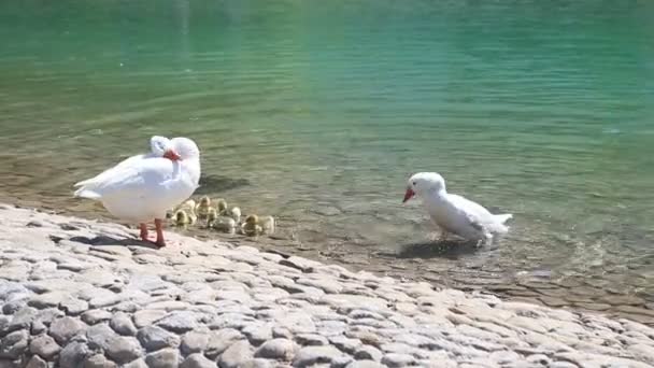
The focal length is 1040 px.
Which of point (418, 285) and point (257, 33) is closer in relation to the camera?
point (418, 285)

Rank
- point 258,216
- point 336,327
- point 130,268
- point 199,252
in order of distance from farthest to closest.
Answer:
point 258,216 > point 199,252 > point 130,268 > point 336,327

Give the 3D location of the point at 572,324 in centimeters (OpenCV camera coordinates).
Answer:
(228, 130, 966)

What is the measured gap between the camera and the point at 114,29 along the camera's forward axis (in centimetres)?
4847

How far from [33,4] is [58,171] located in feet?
167

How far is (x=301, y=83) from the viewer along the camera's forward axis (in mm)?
28891

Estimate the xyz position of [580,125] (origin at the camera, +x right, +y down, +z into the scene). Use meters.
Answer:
(5.32, -1.23, 21.89)

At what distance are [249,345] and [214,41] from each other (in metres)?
35.9

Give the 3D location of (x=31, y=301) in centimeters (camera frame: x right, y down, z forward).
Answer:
(-242, 96, 852)

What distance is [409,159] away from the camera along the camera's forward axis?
1820cm

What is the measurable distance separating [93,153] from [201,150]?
199cm

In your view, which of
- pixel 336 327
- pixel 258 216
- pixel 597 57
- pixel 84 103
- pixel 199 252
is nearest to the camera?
pixel 336 327

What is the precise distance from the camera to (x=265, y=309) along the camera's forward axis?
27.4 ft

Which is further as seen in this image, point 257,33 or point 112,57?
point 257,33

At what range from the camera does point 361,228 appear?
13.8 metres

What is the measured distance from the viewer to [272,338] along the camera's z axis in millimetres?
7695

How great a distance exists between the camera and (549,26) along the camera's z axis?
1882 inches

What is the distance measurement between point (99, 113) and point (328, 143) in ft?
22.9

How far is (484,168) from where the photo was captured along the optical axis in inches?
683

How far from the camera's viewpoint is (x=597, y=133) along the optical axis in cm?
2084

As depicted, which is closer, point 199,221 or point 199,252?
point 199,252

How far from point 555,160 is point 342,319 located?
10677 mm

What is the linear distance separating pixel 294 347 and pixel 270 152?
37.9ft
